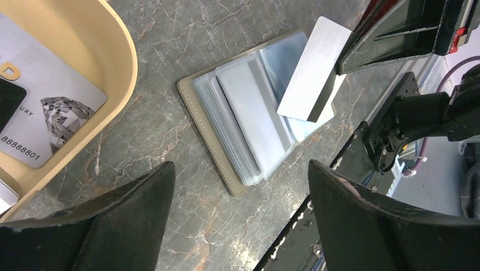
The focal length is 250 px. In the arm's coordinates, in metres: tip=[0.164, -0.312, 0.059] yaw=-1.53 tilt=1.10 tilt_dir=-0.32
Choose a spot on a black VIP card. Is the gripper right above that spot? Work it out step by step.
Black VIP card: pixel (12, 92)
Going straight down, the gripper lands at: (204, 165)
Offset right in the picture ≈ -0.111 m
Offset up in the picture ≈ 0.037 m
Picture right, in the arm's axes = (cos(yaw), sin(yaw)) = (cos(-1.53), sin(-1.53)) = (0.041, -0.999)
Picture up, in the arm's axes = (-sin(yaw), cos(yaw)) = (0.999, 0.041)
Move = offset right × picture right + offset up × picture up = -0.111 × (0.041, -0.999) + 0.037 × (0.999, 0.041) = (0.032, 0.112) m
Goal = tip + move = (0.164, -0.312) + (0.032, 0.112) = (0.196, -0.200) m
Distance to move = √(0.032² + 0.112²) = 0.116 m
Lined up (within 0.02 m)? 0.116 ≥ 0.02, so no
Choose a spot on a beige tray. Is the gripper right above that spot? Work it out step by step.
Beige tray: pixel (78, 27)
Going straight down, the gripper lands at: (204, 165)
Offset right in the picture ≈ -0.086 m
Offset up in the picture ≈ 0.079 m
Picture right, in the arm's axes = (cos(yaw), sin(yaw)) = (cos(-1.53), sin(-1.53)) = (0.041, -0.999)
Picture up, in the arm's axes = (-sin(yaw), cos(yaw)) = (0.999, 0.041)
Move = offset right × picture right + offset up × picture up = -0.086 × (0.041, -0.999) + 0.079 × (0.999, 0.041) = (0.075, 0.089) m
Goal = tip + move = (0.164, -0.312) + (0.075, 0.089) = (0.239, -0.223) m
Distance to move = √(0.075² + 0.089²) = 0.116 m
Lined up (within 0.02 m)? 0.116 ≥ 0.02, so no
